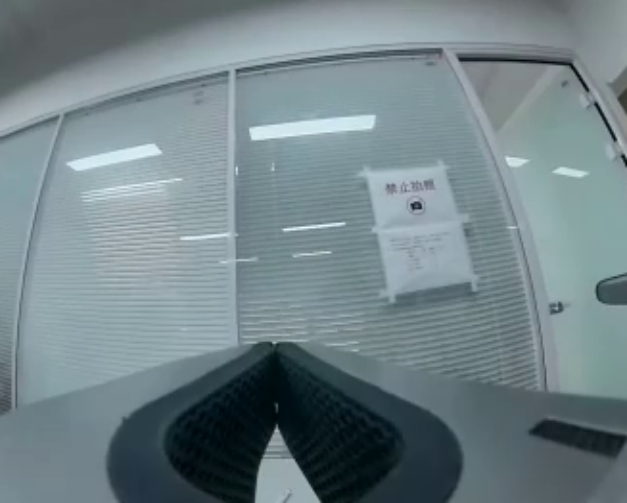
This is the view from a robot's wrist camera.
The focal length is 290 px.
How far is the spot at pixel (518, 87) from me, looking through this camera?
116.4 cm

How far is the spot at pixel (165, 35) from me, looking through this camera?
123.0 cm

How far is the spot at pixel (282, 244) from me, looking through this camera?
100.3 cm

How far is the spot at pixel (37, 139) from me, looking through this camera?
112.5 cm

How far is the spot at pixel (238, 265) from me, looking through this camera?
98.7 cm

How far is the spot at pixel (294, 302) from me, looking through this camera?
96.4 cm

